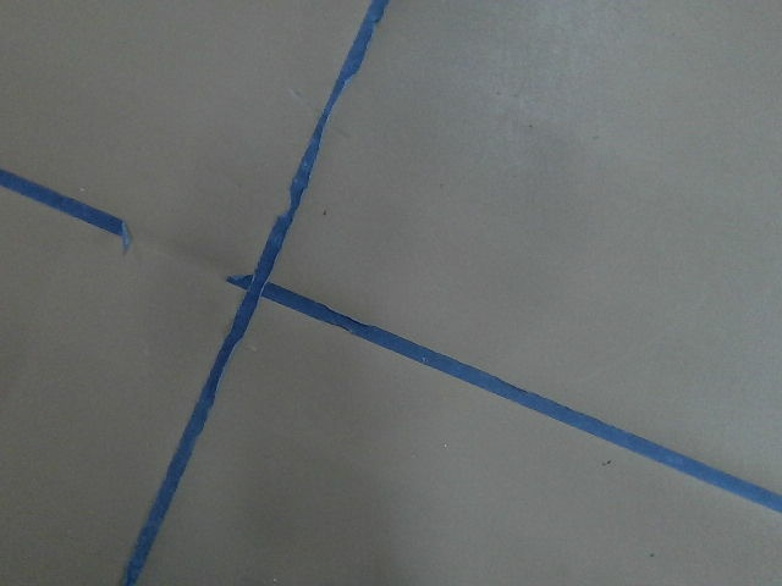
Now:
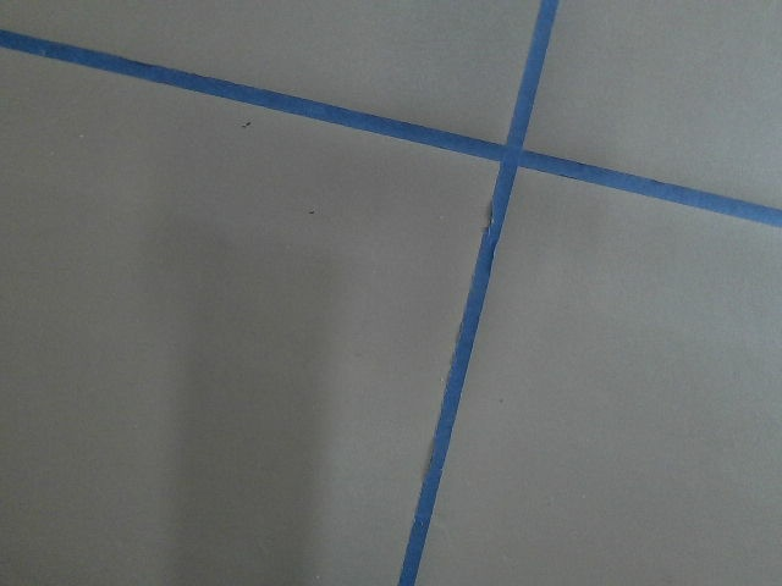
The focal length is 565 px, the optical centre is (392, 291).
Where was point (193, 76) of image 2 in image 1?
[562, 405]
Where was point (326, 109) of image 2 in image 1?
[682, 458]
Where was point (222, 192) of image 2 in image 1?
[569, 519]
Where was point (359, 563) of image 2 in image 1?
out of view
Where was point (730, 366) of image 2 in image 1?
out of view
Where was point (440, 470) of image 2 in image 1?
out of view
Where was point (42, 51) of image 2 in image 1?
[420, 356]
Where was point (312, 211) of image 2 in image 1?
[651, 552]
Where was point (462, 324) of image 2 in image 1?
out of view
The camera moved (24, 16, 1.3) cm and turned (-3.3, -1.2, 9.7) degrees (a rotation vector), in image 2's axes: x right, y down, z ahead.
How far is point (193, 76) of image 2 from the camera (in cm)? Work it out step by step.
Match in image 1: (562, 405)
Lens distortion: small
With the camera's turn undone = (562, 405) rotated by (3.3, 1.2, -9.7) degrees = (588, 341)
Disparity in x = 588 - 193 = 395 px
Pixels from centre = 588 - 392 = 196 px
Depth = (focal length * move right - pixels from centre * move ahead) / disparity = (565 * 24 - 196 * 1.3) / 395 = (13560 - 254.8) / 395 = 13305.2 / 395 = 33.7 cm
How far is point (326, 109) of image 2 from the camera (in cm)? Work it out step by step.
Match in image 1: (682, 458)
Lens distortion: small
With the camera's turn undone = (682, 458) rotated by (3.3, 1.2, -9.7) degrees = (715, 373)
Disparity in x = 715 - 326 = 389 px
Pixels from centre = 715 - 392 = 323 px
Depth = (focal length * move right - pixels from centre * move ahead) / disparity = (565 * 24 - 323 * 1.3) / 389 = (13560 - 419.9) / 389 = 13140.1 / 389 = 33.8 cm
